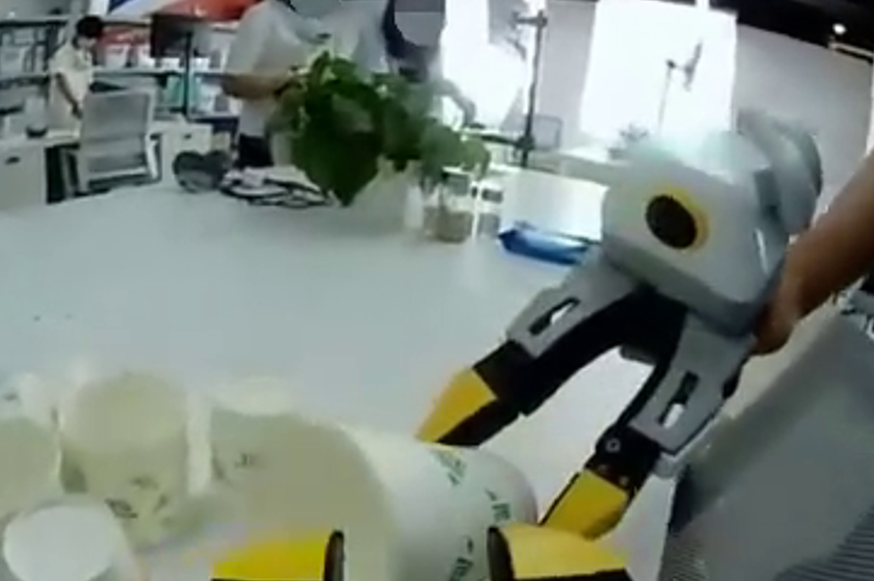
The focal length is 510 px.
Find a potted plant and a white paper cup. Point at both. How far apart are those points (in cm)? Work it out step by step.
Potted plant: pixel (366, 134), depth ≈ 78.5 cm
White paper cup: pixel (124, 422), depth ≈ 22.3 cm
Difference across the image ≈ 32.0 cm
Depth difference = 78.5 − 22.3 = 56.2 cm
Straight-line distance = √(difference across the image² + depth difference²) = √(32.0² + 56.2²) = 64.7 cm
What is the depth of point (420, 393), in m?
0.435
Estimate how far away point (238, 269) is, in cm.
66.5
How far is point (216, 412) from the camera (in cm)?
24.7
